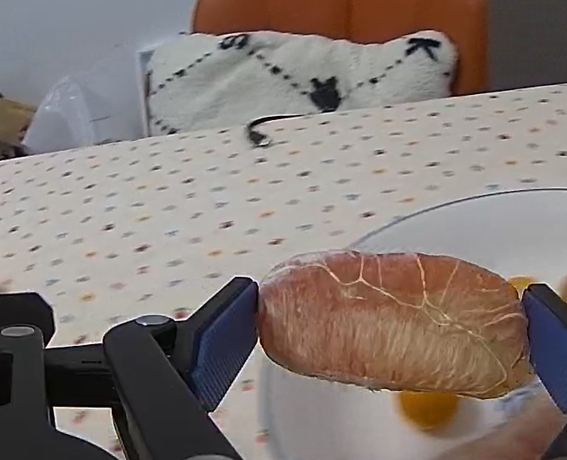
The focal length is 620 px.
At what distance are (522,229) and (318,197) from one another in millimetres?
145

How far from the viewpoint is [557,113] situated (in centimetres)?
40.9

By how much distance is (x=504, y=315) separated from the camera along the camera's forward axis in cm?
11.8

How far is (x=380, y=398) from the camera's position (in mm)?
226

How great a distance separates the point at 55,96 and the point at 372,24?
0.996m

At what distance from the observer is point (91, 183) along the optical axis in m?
0.463

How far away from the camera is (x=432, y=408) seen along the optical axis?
202 millimetres

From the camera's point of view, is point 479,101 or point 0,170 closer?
point 479,101

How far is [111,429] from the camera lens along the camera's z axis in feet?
0.790

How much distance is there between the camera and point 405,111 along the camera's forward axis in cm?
47.1

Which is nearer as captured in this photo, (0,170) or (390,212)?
(390,212)

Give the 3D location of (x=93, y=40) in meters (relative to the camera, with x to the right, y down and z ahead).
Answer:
(-0.551, -0.513, 1.654)

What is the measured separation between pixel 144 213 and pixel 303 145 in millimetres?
127

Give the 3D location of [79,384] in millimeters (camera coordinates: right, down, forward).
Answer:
(-32, 24, 92)

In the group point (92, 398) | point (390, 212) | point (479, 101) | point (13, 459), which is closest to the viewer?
point (13, 459)

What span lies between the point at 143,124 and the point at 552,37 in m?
1.153

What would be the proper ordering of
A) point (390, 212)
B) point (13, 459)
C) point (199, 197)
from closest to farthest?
point (13, 459) → point (390, 212) → point (199, 197)

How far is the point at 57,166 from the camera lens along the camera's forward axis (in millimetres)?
508

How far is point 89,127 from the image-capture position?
5.041 ft

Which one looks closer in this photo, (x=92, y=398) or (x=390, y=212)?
(x=92, y=398)

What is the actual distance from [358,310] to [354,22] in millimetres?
809

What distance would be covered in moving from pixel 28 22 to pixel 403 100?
53.40 inches

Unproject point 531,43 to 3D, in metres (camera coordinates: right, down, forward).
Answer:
(0.664, -0.499, 1.535)
